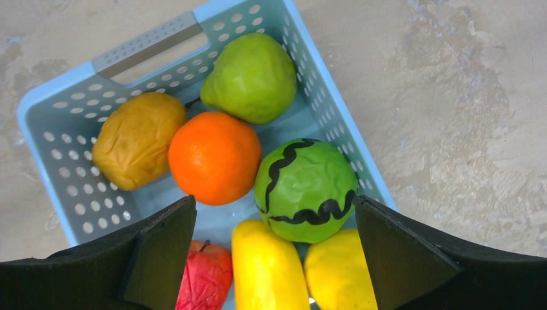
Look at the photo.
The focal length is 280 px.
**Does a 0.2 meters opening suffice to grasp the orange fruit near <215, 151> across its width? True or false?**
true

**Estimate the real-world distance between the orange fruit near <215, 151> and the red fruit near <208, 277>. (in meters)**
0.097

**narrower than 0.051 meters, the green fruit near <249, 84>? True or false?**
false

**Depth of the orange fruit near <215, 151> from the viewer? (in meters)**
0.202

